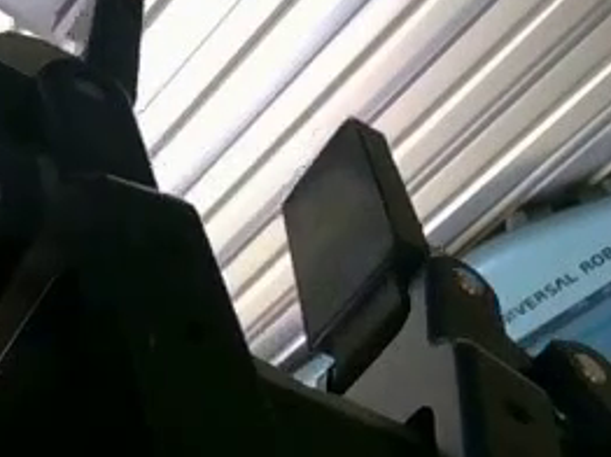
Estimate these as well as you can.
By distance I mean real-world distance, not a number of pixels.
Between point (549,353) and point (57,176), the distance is 6.5 centimeters.
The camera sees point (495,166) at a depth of 41.9 centimeters.
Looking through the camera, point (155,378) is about 7.4 centimeters away.
